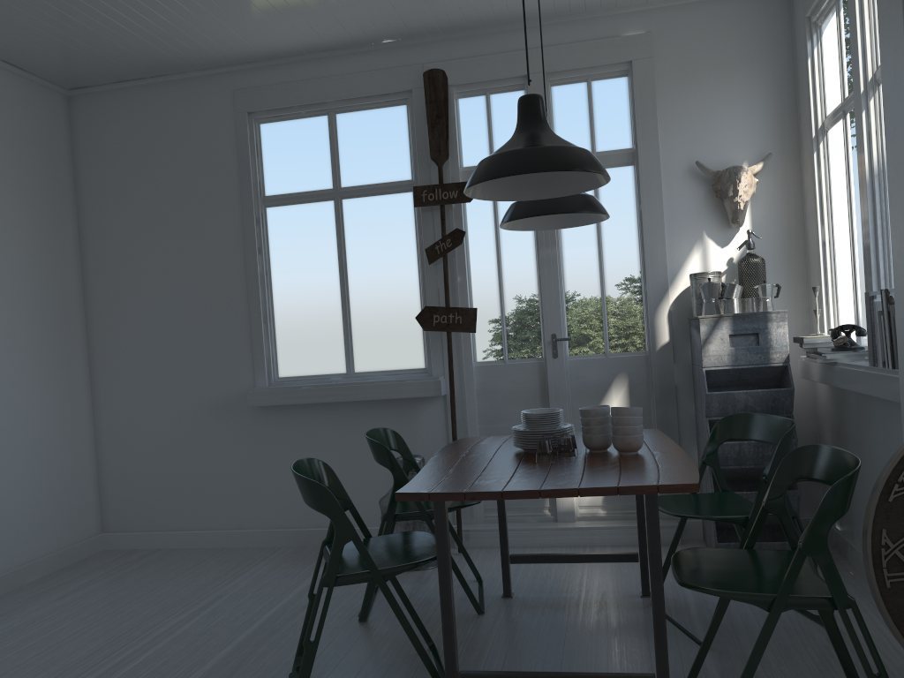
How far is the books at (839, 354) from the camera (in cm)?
427.1
